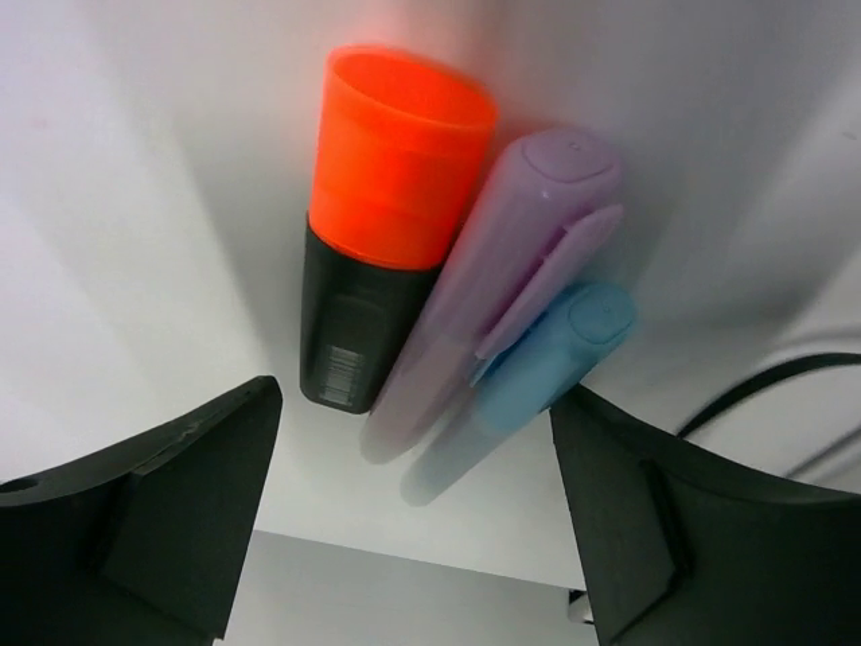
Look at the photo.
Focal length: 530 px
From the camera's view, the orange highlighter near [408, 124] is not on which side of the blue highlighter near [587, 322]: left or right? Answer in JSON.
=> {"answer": "right"}
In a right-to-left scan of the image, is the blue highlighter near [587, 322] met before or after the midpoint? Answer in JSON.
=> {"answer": "before"}
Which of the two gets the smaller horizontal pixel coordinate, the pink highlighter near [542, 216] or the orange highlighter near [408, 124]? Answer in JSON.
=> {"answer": "the orange highlighter"}
